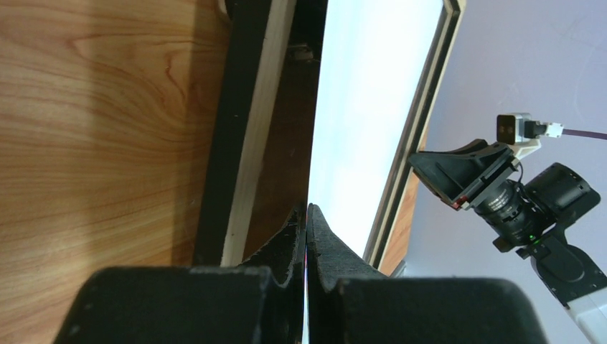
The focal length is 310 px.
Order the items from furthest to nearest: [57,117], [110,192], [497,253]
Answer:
[497,253]
[110,192]
[57,117]

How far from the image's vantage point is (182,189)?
0.175 meters

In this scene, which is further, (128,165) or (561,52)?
(561,52)

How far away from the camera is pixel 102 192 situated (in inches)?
5.49

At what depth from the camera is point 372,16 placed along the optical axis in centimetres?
25.3

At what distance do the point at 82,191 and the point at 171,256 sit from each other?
6.2 centimetres

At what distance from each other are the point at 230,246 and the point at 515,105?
62.4cm

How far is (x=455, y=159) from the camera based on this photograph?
39.5 cm

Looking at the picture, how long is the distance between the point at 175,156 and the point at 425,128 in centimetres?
34.2

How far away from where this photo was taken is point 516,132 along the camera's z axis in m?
0.398

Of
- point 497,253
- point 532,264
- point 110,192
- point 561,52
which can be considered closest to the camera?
point 110,192

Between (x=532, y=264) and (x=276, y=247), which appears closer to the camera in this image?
(x=276, y=247)

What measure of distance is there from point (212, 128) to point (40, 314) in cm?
11.5

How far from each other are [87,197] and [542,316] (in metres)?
0.799

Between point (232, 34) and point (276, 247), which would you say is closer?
point (276, 247)

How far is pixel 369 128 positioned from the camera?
1.047 feet

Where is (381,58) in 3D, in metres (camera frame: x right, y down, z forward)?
(0.073, -0.106, 0.289)

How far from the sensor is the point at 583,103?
524mm

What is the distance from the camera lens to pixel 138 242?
15.9cm

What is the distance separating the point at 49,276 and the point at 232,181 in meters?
0.086

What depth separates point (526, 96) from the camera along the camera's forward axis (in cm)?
56.7

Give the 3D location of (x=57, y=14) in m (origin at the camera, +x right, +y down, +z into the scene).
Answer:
(-0.089, -0.057, 0.114)

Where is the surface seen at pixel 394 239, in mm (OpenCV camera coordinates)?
(180, 134, 611)
